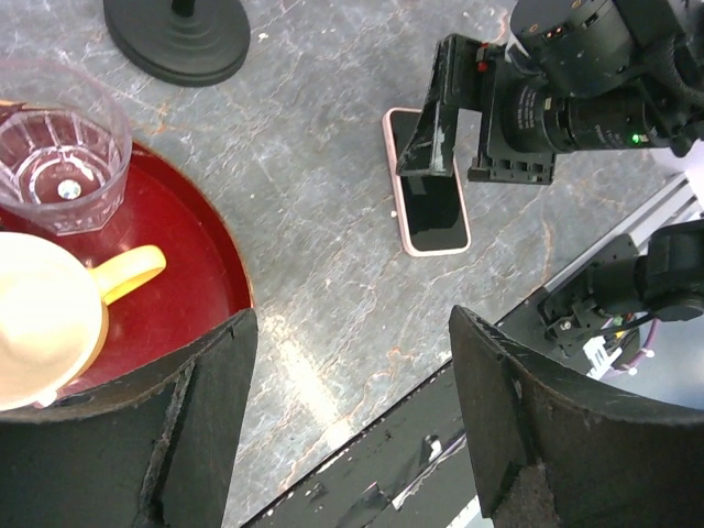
true distance the spot at pixel (659,194) to the spot at pixel (629,384): 29.4 cm.
the spot at pixel (659,194) camera range: 62.6 cm.
extra camera distance the spot at pixel (629,384) compared to the spot at pixel (239,190): 16.1 cm.
the spot at pixel (83,326) distance from viewpoint: 20.6 cm.
the spot at pixel (185,371) vs the spot at pixel (309,431) farther: The spot at pixel (309,431).
distance camera to the spot at pixel (40,75): 30.7 cm.
direct distance the spot at pixel (185,371)–the spot at pixel (239,190): 28.5 cm.
